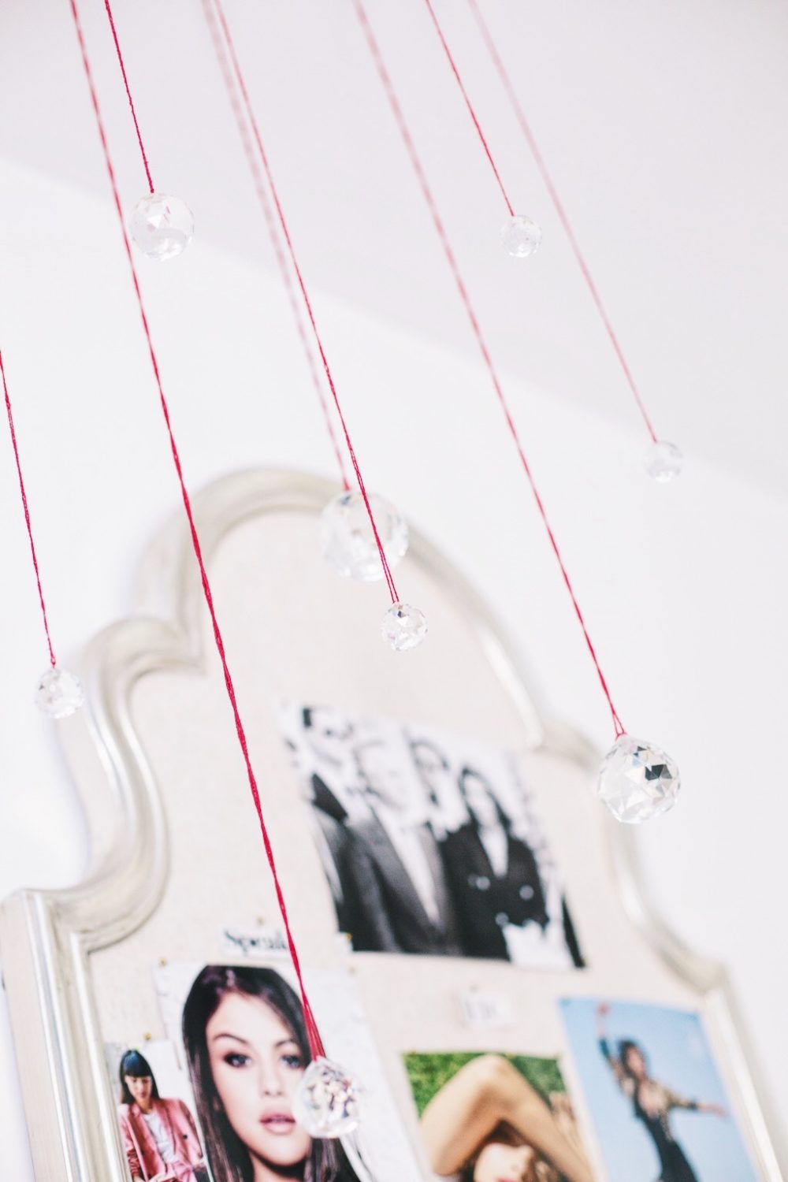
the hanging crystal ball near 637,780 distance to camera: 2.9 feet
estimated depth of the black and white photograph near 429,841: 4.1 feet
the spot at 783,974-the spot at 124,879 closer to camera: the spot at 124,879
straight-line distance the hanging crystal ball near 637,780 to the black and white photograph near 429,841: 1.3 feet
the spot at 375,176 z-depth: 4.5 feet
viewer distance to the spot at 676,678: 5.2 feet
Euclidean the spot at 783,974–the spot at 375,176: 2.2 feet
